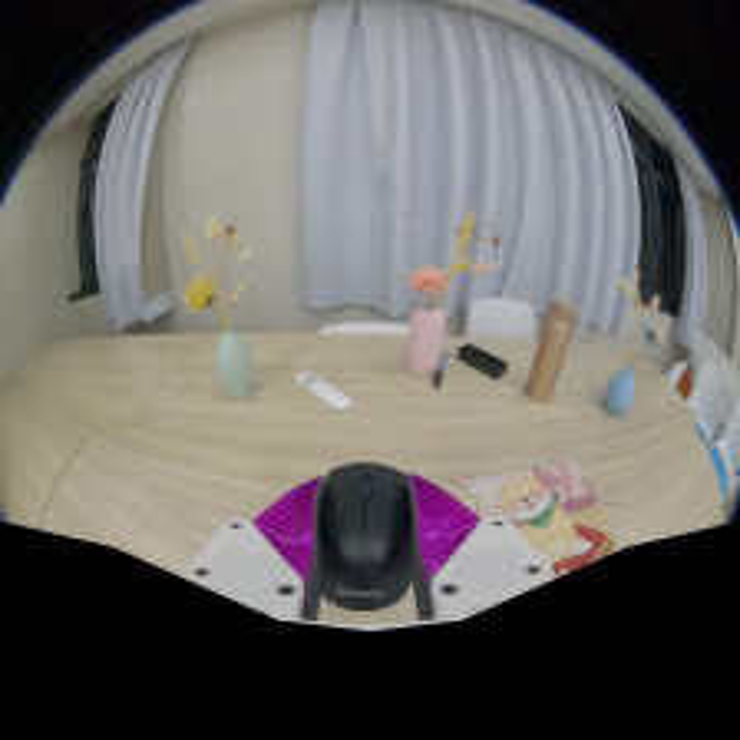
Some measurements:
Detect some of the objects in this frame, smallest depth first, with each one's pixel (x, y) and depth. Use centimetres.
yellow flower: [199, 289], 40.6 cm
brown cylindrical bottle: [556, 335], 45.6 cm
blue vase: [232, 358], 46.4 cm
pink vase: [427, 332], 55.5 cm
white remote control: [312, 381], 56.9 cm
white chair: [507, 318], 112.2 cm

